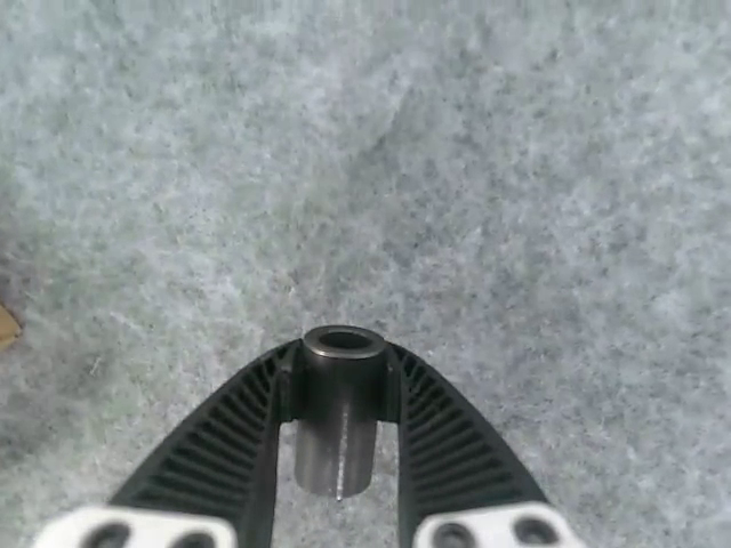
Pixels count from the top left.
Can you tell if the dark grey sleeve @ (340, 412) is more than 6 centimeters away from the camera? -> yes
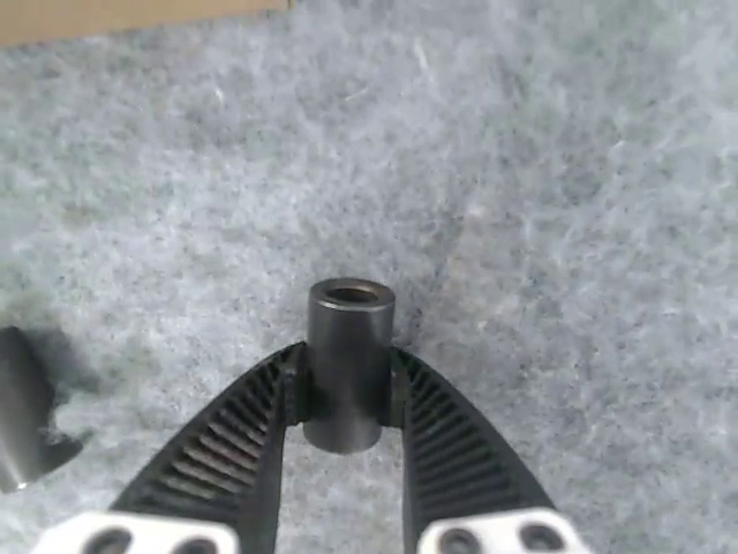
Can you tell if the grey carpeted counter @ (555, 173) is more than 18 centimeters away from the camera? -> no
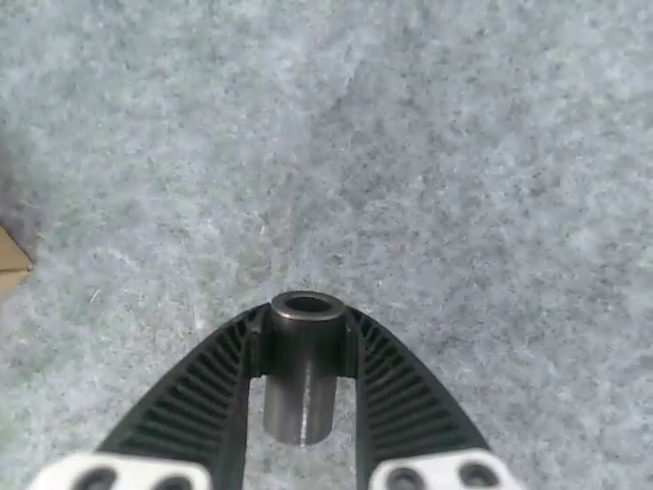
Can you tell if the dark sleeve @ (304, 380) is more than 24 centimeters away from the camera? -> no
